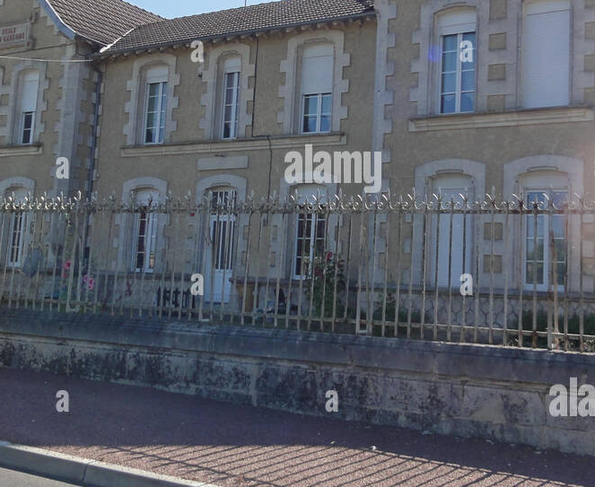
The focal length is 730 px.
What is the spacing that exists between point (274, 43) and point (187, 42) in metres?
2.20

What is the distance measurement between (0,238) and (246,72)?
7633 millimetres

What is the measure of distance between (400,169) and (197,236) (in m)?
5.26

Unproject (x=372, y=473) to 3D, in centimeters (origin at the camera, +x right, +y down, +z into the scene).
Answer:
(61, 185, 596)

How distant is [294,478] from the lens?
5799mm

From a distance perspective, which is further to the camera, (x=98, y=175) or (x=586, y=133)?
(x=98, y=175)

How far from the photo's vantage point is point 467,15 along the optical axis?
42.1ft

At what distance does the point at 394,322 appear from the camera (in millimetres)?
7445

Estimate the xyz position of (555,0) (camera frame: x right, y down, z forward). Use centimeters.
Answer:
(437, -411, 1198)

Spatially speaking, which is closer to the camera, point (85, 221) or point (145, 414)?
point (145, 414)

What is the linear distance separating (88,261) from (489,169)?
6627mm

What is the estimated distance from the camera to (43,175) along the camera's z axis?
59.7 feet

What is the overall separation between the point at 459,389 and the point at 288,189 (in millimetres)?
8788

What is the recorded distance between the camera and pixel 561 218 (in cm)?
1159

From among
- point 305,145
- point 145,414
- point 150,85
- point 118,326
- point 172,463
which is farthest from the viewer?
point 150,85

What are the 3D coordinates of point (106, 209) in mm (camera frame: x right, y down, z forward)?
(-2430, -445, 9449)

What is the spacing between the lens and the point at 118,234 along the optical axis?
16931 millimetres

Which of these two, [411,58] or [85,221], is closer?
[85,221]

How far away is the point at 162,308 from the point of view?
359 inches

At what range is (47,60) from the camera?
61.3 feet

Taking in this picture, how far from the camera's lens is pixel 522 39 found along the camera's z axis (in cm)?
1226

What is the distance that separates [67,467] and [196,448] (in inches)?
42.8

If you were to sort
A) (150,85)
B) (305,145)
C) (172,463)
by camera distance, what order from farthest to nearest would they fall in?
(150,85)
(305,145)
(172,463)
